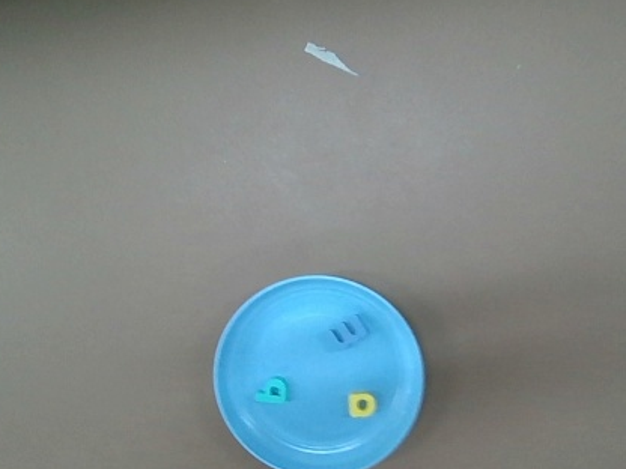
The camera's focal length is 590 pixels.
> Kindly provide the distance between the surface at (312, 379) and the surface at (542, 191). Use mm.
284 mm
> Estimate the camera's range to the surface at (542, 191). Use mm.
542 mm
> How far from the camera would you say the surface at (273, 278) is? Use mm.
567 mm
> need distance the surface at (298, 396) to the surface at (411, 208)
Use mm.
213 mm
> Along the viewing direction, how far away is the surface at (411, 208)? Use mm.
554 mm
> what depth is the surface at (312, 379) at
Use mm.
561 mm
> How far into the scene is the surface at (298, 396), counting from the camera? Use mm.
562 mm
